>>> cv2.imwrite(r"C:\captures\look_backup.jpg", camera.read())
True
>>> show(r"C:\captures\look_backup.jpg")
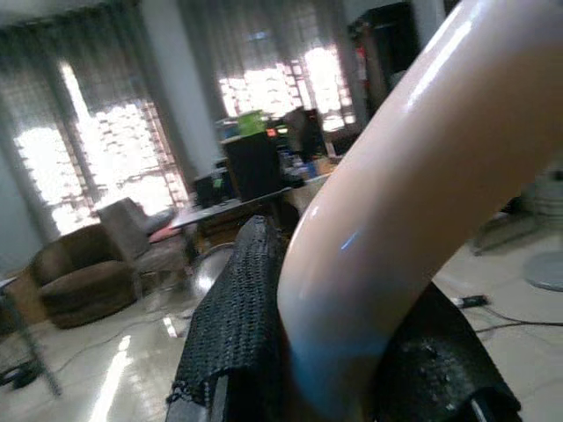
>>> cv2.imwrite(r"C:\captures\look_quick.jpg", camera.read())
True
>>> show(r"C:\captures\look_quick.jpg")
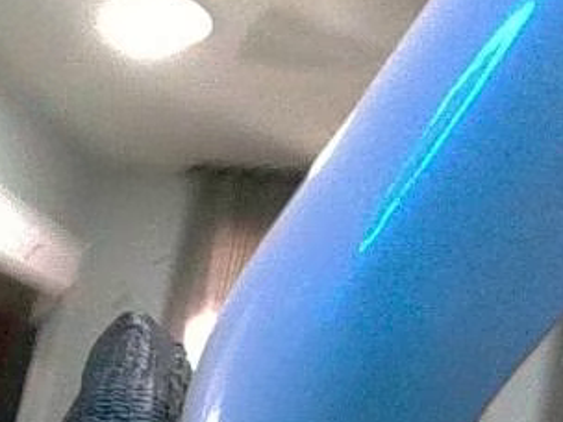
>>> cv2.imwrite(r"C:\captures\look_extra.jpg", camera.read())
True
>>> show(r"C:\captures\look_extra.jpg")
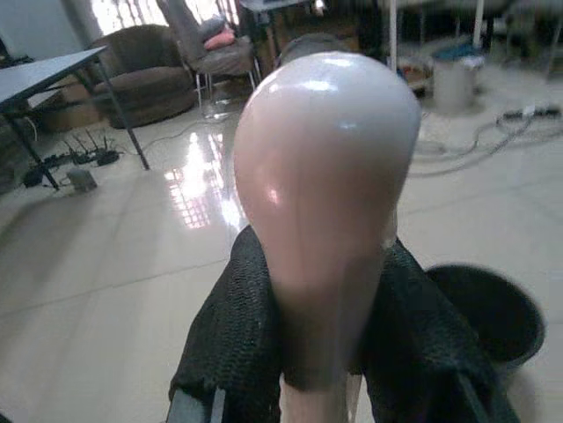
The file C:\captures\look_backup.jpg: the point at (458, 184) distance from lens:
7.0 centimetres
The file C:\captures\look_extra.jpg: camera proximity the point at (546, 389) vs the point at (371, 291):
the point at (371, 291)
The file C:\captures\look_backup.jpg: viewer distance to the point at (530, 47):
6.3 centimetres
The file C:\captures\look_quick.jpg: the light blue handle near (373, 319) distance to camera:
6.2 centimetres
